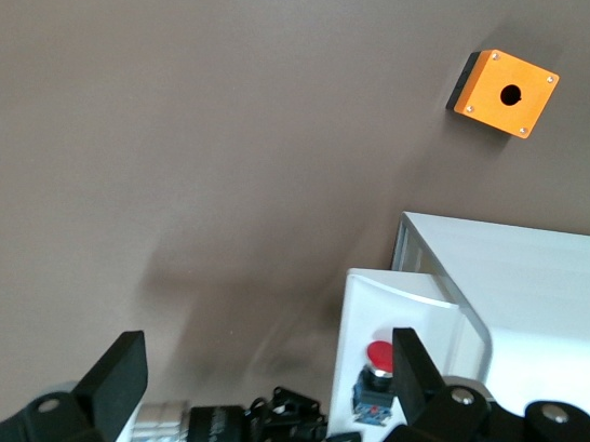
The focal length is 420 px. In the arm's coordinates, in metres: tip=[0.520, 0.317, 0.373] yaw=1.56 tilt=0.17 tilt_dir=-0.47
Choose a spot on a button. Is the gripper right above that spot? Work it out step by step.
Button: pixel (379, 383)
Spot straight below the gripper: (306, 153)
Gap right in the picture ~ 0.076 m
Gap up in the picture ~ -0.190 m
Picture right, in the arm's axes = (cos(yaw), sin(yaw)) = (cos(1.56), sin(1.56)) = (0.011, 1.000)
Picture up, in the arm's axes = (-sin(yaw), cos(yaw)) = (-1.000, 0.011)
Move = gap right * picture right + gap up * picture up = 0.076 * (0.011, 1.000) + (-0.190) * (-1.000, 0.011) = (0.191, 0.074) m
New position = tip + move = (0.520, 0.317) + (0.191, 0.074) = (0.711, 0.391) m
Distance to move = sqrt(0.191**2 + 0.074**2) = 0.205 m
Lined up (within 0.02 m)? 0.205 >= 0.02, so no
